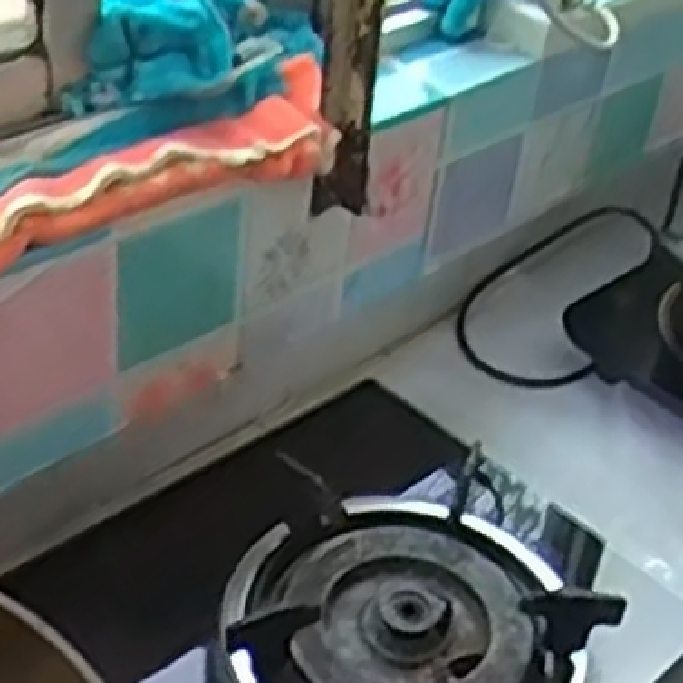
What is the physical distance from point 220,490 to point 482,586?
33.7 cm

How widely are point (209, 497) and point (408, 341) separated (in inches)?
9.70

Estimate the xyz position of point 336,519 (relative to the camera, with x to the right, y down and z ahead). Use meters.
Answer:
(-0.003, 0.107, 0.762)

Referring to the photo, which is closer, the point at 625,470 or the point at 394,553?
the point at 394,553

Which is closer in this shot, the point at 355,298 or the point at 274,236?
the point at 274,236

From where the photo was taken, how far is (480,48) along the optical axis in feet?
3.338

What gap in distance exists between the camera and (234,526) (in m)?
1.063

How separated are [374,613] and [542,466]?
33.5 cm

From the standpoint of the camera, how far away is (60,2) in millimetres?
708

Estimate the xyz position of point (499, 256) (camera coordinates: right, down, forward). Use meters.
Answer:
(0.148, -0.080, 1.189)

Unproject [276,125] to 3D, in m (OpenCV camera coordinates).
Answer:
(-0.041, -0.134, 0.784)

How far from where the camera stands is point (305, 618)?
702mm

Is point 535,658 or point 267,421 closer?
point 535,658

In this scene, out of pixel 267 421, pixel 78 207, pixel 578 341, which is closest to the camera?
pixel 78 207

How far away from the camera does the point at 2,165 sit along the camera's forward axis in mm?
686

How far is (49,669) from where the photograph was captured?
52.9cm

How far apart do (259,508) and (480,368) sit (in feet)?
0.792

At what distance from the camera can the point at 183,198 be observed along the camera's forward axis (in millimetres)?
739

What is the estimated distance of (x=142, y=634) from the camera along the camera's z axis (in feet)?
3.516

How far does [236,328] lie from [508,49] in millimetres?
338

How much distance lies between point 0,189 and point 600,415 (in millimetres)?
602

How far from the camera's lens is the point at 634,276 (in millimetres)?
1194

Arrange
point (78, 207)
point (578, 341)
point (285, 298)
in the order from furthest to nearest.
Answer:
1. point (578, 341)
2. point (285, 298)
3. point (78, 207)
